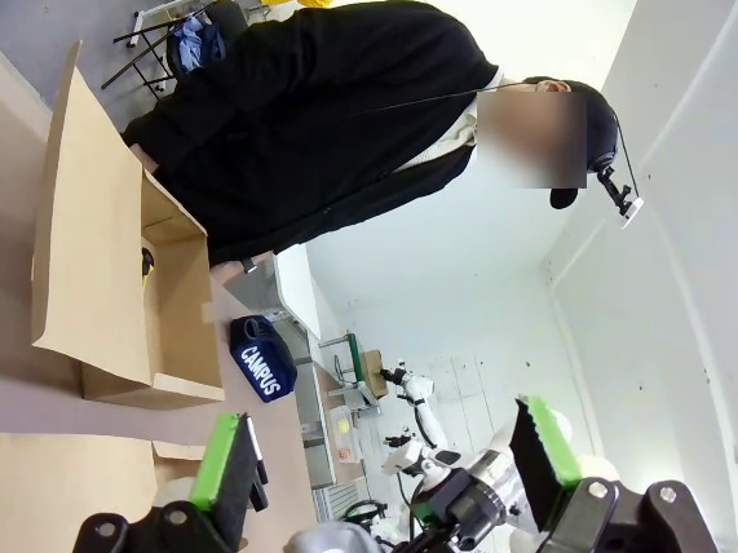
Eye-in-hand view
Q: From the camera's point of view, is the open cardboard box at (89,262) more than 0.7 m away? (yes/no)
A: No.
Q: camera to point (574,380) distance pls
Report lengths in m. Round it.
A: 3.2 m.
Q: Depth estimate for point (622,18), please. Report lengths in m. Round it.
A: 2.2 m.
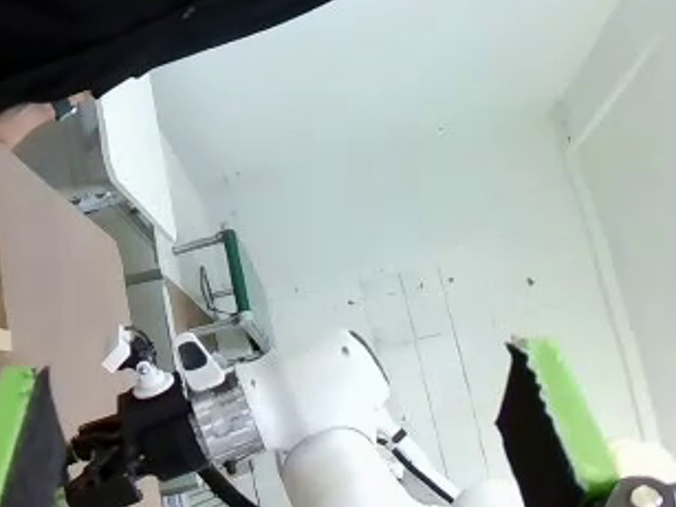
Q: From the camera's point of view, is point (483,5) more than 1 m away? (yes/no)
A: Yes.
Q: camera to point (304,287) distance pls
Report lengths in m. Round it.
A: 3.6 m.
Q: Depth estimate for point (212,93), please. Report lengths in m. Round it.
A: 3.4 m.
